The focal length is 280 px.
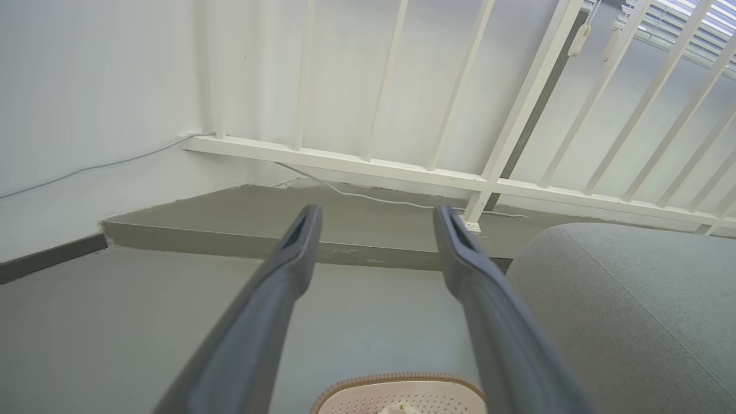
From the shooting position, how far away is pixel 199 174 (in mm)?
732

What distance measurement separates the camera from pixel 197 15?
55.1cm

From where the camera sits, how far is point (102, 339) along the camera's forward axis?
18.52 inches

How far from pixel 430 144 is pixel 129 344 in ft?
3.068

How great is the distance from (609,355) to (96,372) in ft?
2.632

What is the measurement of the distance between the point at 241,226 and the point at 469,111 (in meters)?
0.782

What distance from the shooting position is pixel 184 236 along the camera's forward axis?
650mm

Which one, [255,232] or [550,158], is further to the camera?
[550,158]

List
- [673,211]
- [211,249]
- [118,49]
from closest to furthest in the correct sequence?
[118,49]
[211,249]
[673,211]

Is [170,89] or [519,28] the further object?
[519,28]

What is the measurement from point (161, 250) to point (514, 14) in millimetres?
1126

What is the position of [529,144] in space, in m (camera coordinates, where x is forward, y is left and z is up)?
(0.973, -0.568, 0.187)

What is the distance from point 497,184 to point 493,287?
0.841 m

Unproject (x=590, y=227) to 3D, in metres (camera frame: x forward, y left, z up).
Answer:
(0.549, -0.446, -0.060)

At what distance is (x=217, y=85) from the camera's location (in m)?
0.625

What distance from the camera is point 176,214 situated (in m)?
0.677

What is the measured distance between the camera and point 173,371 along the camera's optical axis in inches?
18.09

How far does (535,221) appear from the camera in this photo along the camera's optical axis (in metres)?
1.050

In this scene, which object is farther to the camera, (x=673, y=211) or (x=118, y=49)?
(x=673, y=211)

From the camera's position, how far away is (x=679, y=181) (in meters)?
0.909

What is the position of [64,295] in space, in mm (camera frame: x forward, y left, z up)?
(513, 590, -193)

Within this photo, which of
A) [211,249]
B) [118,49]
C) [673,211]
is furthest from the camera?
[673,211]

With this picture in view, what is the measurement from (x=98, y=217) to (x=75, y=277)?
0.426 ft
